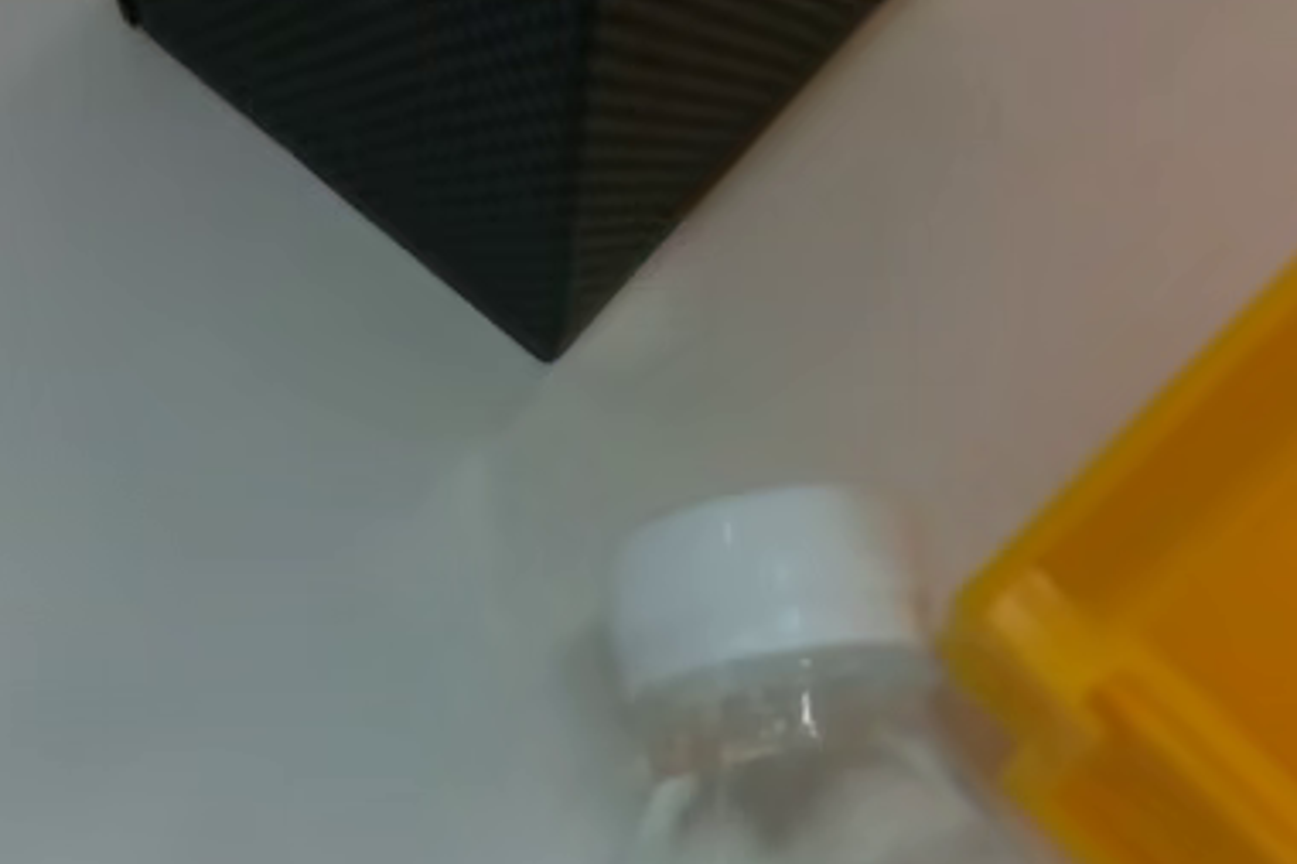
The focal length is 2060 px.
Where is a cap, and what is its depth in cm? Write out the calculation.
Position in the image: (769, 572)
Edge pixels: (611, 608), (910, 557)
Size in the image = √((910 - 611)² + (608 - 557)²) = 303 px
Physical size ≈ 3.0 cm
Depth = focal length · physical size / size in the image = 2060 · 3.0 / 303 = 20.4 cm
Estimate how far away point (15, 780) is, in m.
0.236
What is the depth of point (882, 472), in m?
0.244
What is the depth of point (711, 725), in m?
0.207
